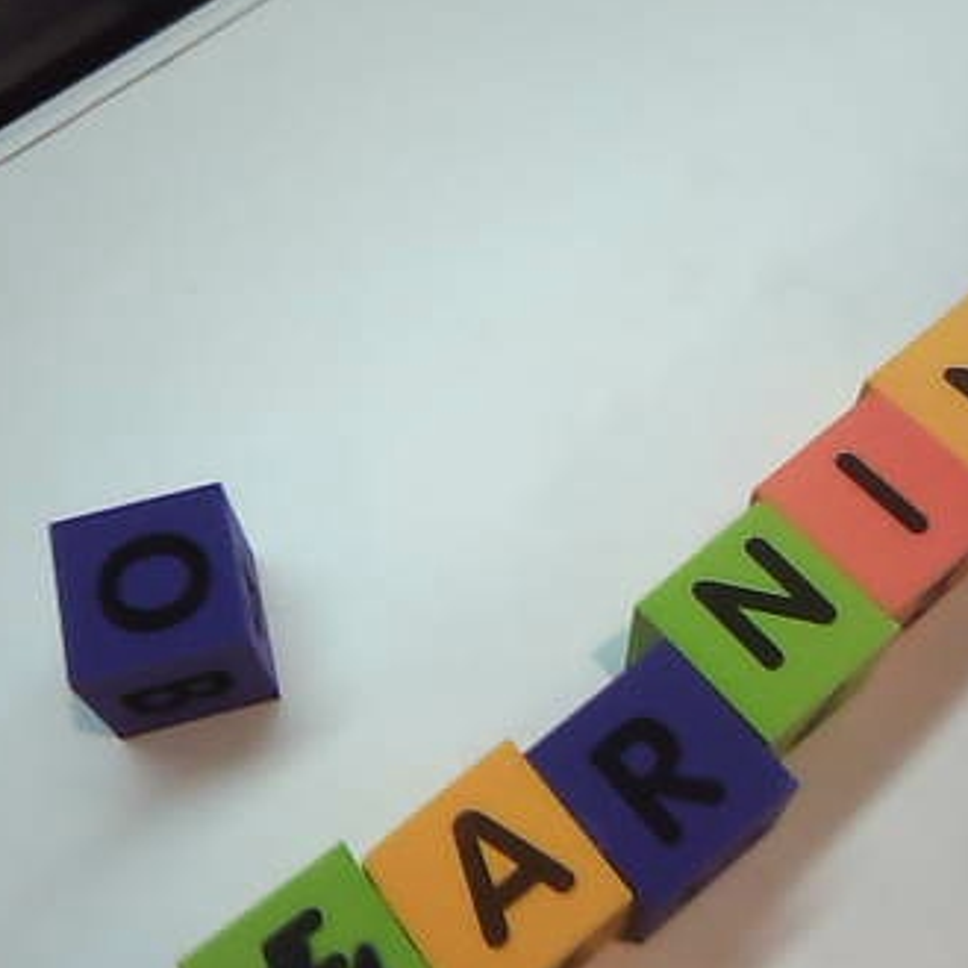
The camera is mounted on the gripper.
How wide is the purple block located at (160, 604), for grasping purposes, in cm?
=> 5.4 cm
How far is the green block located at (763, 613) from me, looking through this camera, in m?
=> 0.329 m
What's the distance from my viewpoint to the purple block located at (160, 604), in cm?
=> 36.5 cm
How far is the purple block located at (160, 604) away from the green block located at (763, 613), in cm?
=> 16.1 cm
